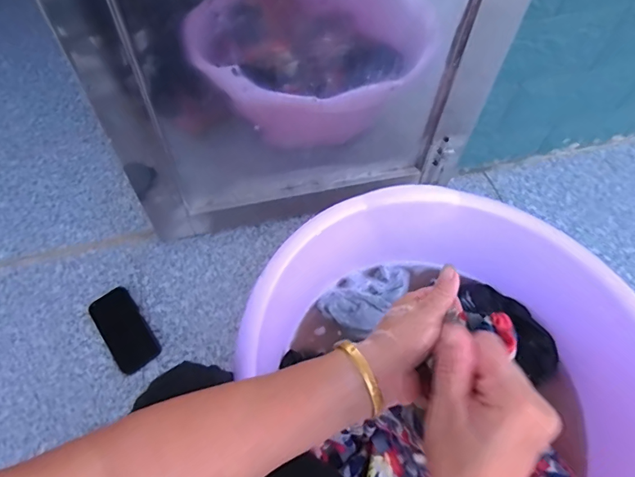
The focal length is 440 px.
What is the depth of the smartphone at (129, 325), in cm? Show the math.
Opposite edges: (103, 295), (145, 365)
Real size parallel to the image plane: about 14.8 cm
Size in the image = sqrt((145 - 103)^2 + (365 - 295)^2) = 82 px
Distance = focal length * real size / size in the image = 440 * 14.8 / 82 = 79.4 cm
